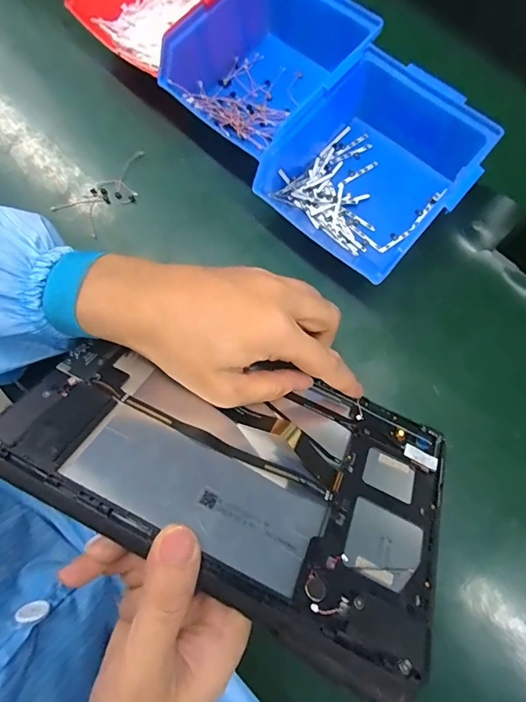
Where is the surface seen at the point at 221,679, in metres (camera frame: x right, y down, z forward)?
(-0.020, 0.154, 0.196)

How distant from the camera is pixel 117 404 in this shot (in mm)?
246

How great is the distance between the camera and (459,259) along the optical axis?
33.4cm

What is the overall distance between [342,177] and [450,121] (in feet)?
0.284

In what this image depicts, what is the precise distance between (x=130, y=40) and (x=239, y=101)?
10.8 centimetres

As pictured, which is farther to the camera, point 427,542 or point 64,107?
point 64,107

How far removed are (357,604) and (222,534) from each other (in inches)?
2.84

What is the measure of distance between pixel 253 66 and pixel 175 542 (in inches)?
15.50

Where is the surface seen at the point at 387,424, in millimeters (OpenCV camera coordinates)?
(85, 50, 284)

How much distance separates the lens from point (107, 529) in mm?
209

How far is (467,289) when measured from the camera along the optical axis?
0.331m

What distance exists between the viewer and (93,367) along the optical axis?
0.257 meters

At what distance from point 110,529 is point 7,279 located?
5.68 inches

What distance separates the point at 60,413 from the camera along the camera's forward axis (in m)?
0.233

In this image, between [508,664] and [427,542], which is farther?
[508,664]

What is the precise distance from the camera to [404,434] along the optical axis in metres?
0.281

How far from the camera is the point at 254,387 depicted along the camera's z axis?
0.839 feet

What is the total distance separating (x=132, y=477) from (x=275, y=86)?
348 millimetres

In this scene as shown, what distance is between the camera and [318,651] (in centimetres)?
19.3

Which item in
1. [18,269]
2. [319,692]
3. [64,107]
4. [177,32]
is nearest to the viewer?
[18,269]

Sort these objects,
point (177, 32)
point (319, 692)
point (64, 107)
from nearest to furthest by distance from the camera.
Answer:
point (319, 692) → point (177, 32) → point (64, 107)

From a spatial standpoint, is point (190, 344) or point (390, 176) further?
point (390, 176)

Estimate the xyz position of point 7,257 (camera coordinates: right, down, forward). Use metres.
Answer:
(-0.141, -0.052, 0.230)
